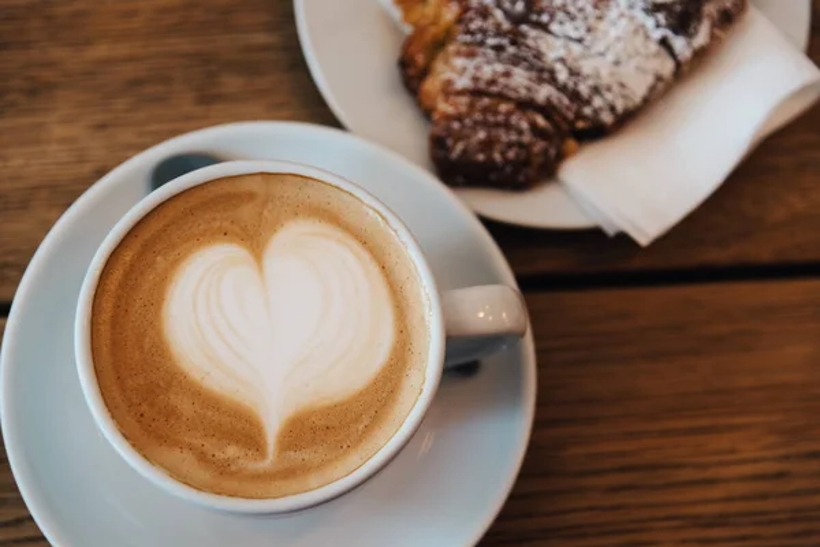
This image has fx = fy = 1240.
| the white coffee cup at (448,338) → the cup handle at (481,322) length | 0.4 in. |
| the cup handle at (481,322) distance from lens | 13.0 in. |
| range to the milk foam at (280,320) | 13.2 in. |
